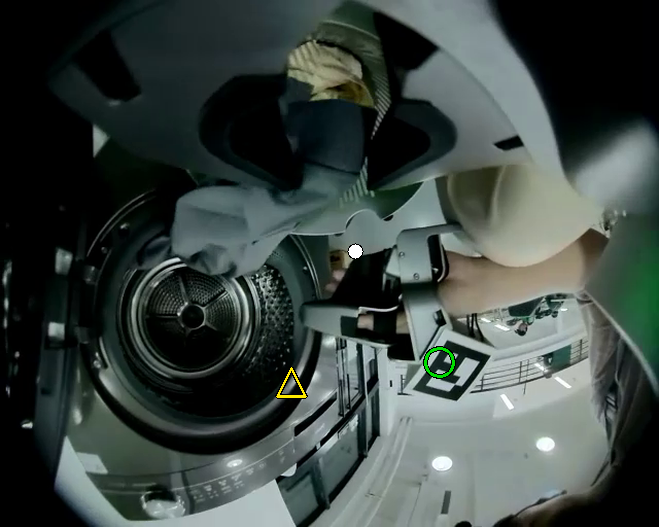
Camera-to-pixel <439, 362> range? Somewhere near 9.4 centimeters.
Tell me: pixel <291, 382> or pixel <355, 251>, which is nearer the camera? Pixel <291, 382> sits closer.
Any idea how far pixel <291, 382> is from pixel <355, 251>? 124.4 centimeters or so.
